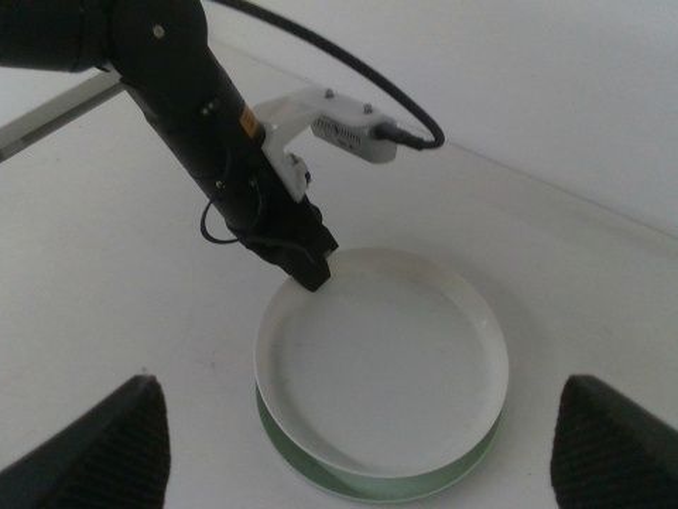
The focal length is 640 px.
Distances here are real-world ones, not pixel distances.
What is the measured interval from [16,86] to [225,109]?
1.855ft

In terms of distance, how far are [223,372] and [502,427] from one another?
221mm

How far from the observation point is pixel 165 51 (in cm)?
34.2

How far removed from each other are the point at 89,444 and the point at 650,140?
56.9 cm

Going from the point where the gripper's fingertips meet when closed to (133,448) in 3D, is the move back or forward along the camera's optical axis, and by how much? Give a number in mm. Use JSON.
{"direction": "back", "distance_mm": 20}

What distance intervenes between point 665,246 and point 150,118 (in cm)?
47.0

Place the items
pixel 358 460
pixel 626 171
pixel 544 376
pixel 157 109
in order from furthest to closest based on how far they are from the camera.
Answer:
1. pixel 626 171
2. pixel 544 376
3. pixel 358 460
4. pixel 157 109

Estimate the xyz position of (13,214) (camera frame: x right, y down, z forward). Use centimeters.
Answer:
(-33.1, -4.1, 64.8)

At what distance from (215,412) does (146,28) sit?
11.42 inches

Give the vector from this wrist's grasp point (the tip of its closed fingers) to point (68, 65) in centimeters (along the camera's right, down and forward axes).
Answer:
(-14.2, -12.7, 20.5)

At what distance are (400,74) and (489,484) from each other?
0.44 metres

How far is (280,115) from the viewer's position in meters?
0.42

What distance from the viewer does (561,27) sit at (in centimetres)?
54.5

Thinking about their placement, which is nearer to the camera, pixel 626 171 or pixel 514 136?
pixel 626 171

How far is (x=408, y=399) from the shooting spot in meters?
0.49

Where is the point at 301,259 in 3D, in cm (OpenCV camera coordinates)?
(-2.9, 0.4, 48.9)

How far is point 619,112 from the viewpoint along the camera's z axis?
559 millimetres

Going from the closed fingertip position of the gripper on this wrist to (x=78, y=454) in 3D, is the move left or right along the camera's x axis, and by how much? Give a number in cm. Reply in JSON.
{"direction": "left", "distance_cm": 4.0}

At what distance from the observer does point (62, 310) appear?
565 millimetres

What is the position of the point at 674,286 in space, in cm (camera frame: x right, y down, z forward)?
(29.1, 2.8, 56.4)

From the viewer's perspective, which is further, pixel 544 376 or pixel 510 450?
pixel 544 376

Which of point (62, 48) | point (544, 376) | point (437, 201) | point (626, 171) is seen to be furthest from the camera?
point (437, 201)

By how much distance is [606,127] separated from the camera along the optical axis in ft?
1.89

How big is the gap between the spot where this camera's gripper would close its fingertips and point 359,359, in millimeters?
403

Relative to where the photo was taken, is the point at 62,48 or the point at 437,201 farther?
the point at 437,201

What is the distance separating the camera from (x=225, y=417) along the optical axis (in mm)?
491

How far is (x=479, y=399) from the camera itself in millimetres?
490
